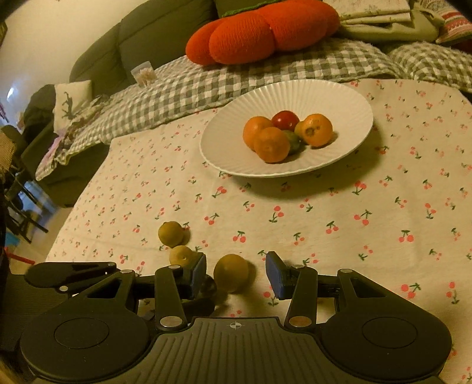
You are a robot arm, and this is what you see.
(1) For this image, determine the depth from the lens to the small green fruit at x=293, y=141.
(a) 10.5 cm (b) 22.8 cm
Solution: b
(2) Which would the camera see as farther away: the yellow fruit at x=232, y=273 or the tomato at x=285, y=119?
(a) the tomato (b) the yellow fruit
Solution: a
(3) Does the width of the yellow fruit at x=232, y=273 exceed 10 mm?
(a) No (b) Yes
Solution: b
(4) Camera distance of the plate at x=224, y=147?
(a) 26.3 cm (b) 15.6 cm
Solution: a
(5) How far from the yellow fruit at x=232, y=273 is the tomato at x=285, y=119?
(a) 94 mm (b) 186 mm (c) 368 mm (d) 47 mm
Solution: b
